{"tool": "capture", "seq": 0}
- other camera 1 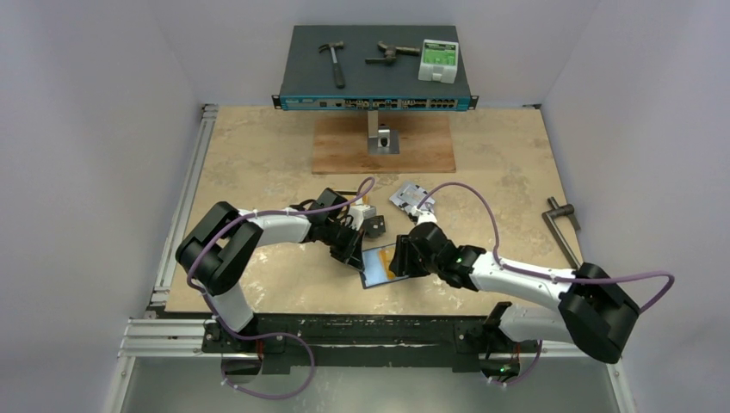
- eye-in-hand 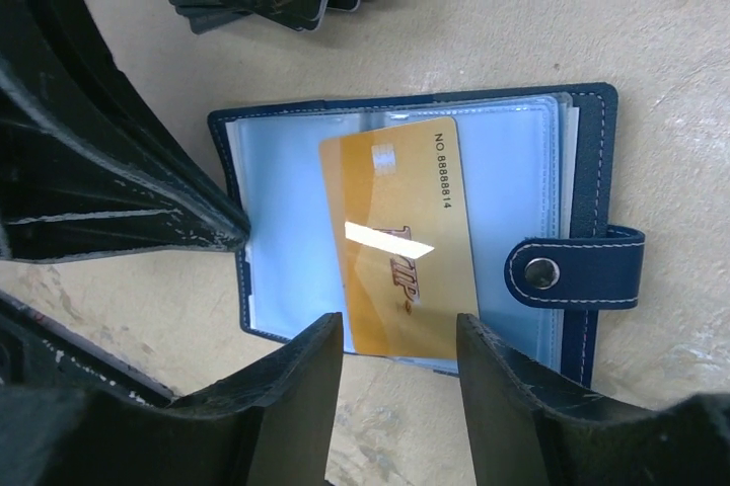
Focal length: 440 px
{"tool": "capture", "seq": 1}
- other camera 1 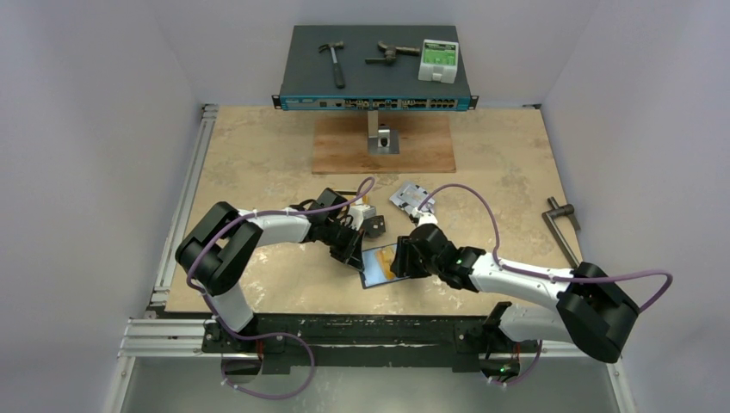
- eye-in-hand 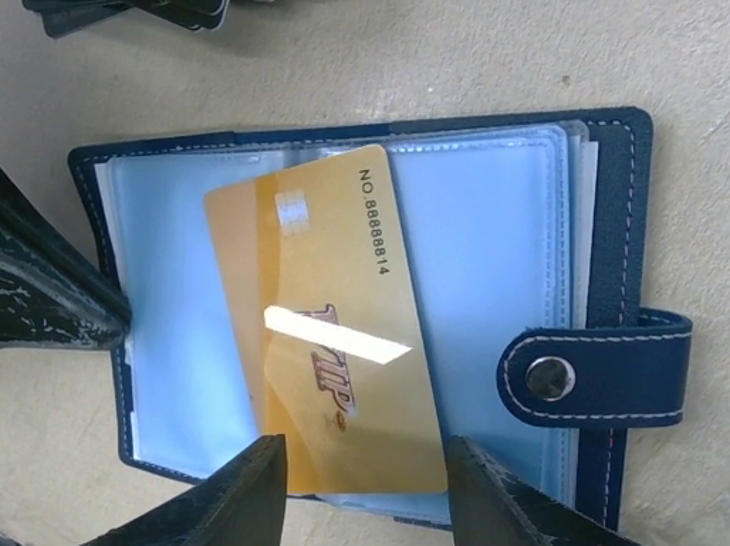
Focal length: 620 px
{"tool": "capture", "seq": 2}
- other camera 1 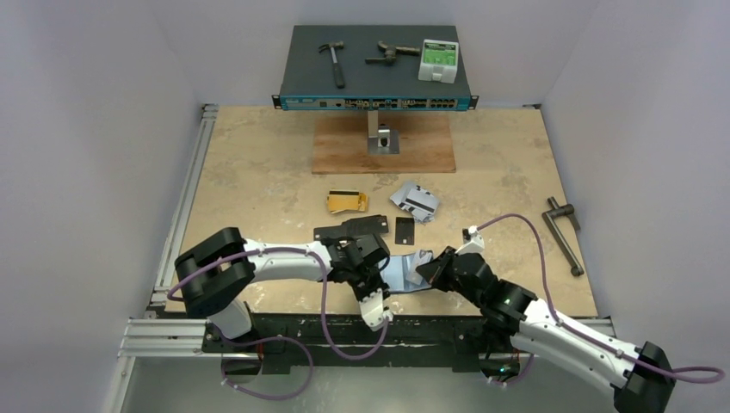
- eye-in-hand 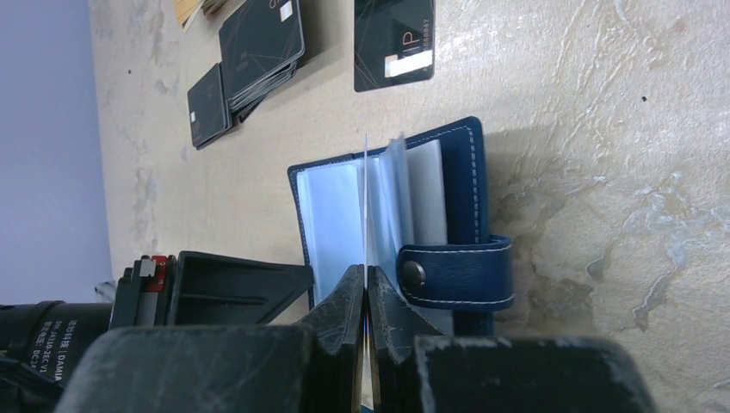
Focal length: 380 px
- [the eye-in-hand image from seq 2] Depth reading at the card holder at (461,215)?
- Around 136 millimetres.
